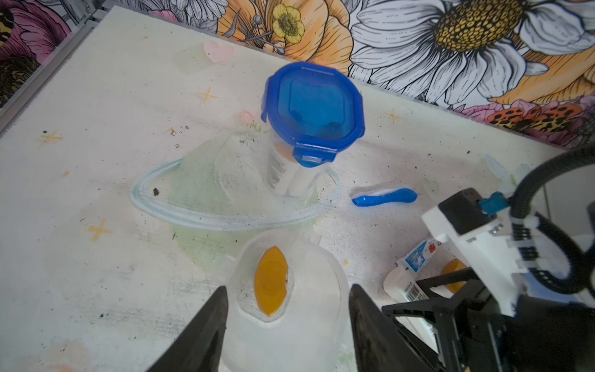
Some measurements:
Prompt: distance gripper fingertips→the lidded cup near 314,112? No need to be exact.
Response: Close to 13 centimetres.

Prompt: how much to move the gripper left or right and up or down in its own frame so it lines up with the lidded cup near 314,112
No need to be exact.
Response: Move the gripper 2 centimetres right and 6 centimetres up.

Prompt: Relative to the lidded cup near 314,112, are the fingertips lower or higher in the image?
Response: The fingertips are lower in the image.

